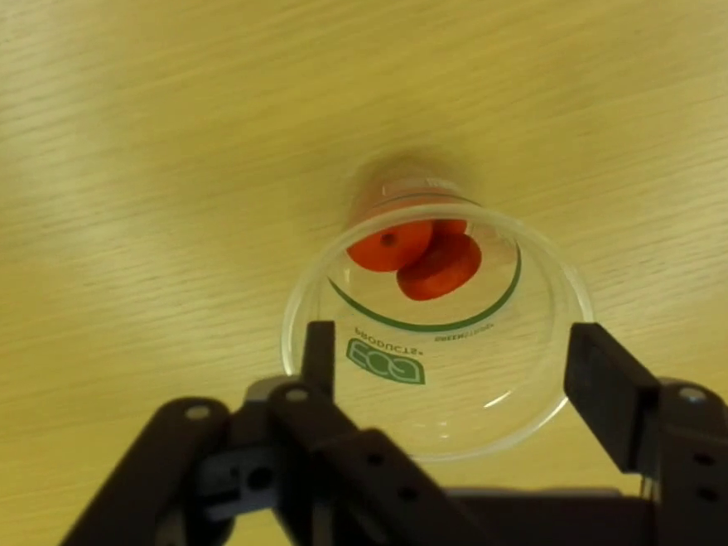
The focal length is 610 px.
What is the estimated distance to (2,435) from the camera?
34.7 centimetres

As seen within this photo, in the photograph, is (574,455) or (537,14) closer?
(537,14)

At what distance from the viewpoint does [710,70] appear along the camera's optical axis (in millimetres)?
252

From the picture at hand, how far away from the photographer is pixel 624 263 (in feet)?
0.974

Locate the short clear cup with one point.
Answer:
(446, 400)

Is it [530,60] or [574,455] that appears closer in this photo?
[530,60]

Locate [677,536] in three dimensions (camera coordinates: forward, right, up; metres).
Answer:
(0.078, 0.039, -0.033)

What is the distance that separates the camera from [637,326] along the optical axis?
315 mm

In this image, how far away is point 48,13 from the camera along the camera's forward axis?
0.785ft

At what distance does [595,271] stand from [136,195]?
0.221m

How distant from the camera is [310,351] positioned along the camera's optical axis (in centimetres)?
14.2

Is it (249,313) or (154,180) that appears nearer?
(154,180)

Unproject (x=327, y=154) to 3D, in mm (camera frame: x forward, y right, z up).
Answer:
(268, -16, 53)

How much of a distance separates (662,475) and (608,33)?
20.4 centimetres

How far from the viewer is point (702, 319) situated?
0.312 m

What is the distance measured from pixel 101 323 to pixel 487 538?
279 millimetres

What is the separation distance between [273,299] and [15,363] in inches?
5.82

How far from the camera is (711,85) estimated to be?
0.255m
